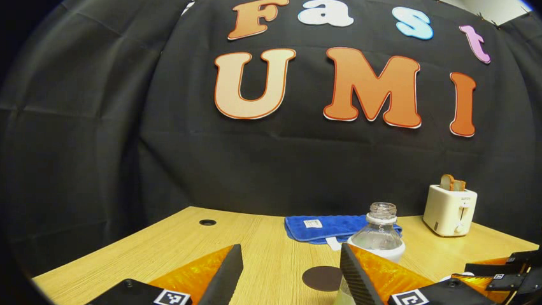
1. I want to know how far point (237,252) is from the camera. Give it in cm.
13.1
2. Point (300,264) is how far from the camera? Give it in cm.
37.4
3. Point (274,25): more than 200 centimeters from the lens or not?
no
4. Depth estimate for point (306,178), please. Give it in cm.
66.6
5. Of point (362,216) and point (185,293), which is a longer way from the camera?
point (362,216)
6. Estimate depth: point (330,272). Give it in cm.
33.2
7. How far is point (362,216) located from point (185,293)? Give it in cm.
69.2
